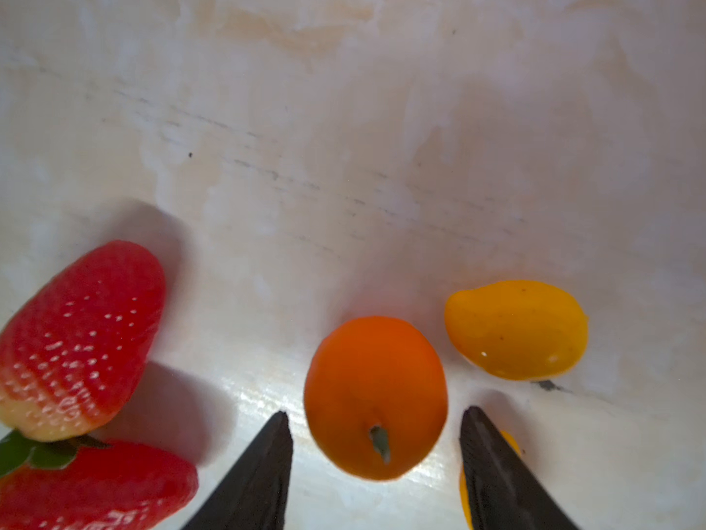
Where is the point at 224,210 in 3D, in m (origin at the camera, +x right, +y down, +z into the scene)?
(-0.044, -0.018, 0.117)

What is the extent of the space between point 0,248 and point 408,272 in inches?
5.87

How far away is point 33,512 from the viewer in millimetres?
102

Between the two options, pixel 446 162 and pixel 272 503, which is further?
pixel 446 162

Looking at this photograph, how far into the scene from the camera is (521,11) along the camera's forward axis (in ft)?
0.31

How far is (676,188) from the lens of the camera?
0.312 feet

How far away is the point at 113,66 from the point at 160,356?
9.6cm

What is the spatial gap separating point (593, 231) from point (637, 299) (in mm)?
26

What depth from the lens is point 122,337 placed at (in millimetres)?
105

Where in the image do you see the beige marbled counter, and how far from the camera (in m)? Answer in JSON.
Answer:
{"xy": [377, 113], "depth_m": 0.105}

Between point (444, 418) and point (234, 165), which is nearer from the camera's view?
point (444, 418)

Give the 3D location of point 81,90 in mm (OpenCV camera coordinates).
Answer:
(-93, -56, 117)

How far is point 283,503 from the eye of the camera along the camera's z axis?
0.09 metres

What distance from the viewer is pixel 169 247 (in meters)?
0.12

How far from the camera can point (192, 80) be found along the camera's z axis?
0.11 metres

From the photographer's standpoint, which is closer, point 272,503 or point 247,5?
point 272,503

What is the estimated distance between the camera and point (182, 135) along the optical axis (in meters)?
0.12

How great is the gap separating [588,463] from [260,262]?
0.13 meters

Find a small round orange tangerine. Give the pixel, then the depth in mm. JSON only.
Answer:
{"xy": [375, 382], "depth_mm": 88}
